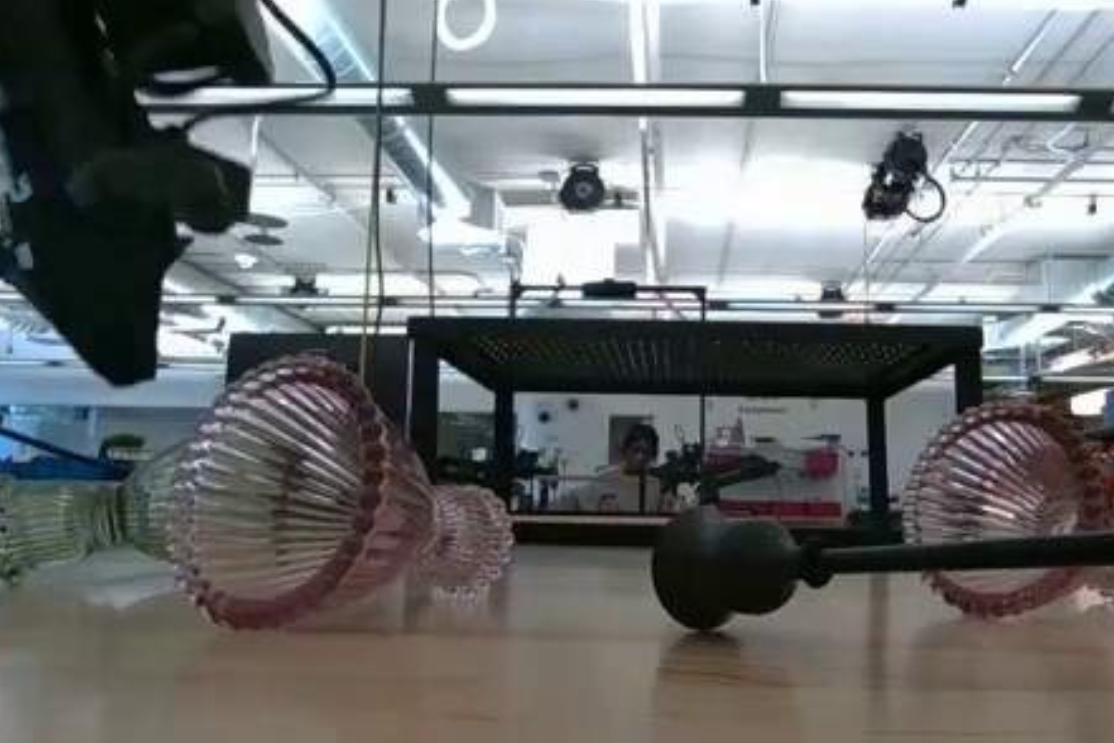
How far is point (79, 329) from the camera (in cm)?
43.0
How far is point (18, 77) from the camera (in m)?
0.390
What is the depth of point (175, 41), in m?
0.410
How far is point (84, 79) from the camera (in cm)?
40.3
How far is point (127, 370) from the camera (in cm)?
41.5
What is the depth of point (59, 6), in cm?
39.8
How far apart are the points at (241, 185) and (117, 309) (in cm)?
10.1
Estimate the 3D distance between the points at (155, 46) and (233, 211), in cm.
8.6
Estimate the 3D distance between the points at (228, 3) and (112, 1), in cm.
5.1
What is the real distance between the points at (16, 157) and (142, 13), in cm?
9.2
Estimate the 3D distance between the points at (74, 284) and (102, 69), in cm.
11.4
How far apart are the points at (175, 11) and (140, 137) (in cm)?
6.5
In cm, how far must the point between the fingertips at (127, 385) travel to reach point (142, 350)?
2.7
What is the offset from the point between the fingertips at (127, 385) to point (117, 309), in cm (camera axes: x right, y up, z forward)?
1.1, 3.7, -2.5
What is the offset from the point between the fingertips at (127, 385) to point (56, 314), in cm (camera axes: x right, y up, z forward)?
-3.2, 3.6, -0.8
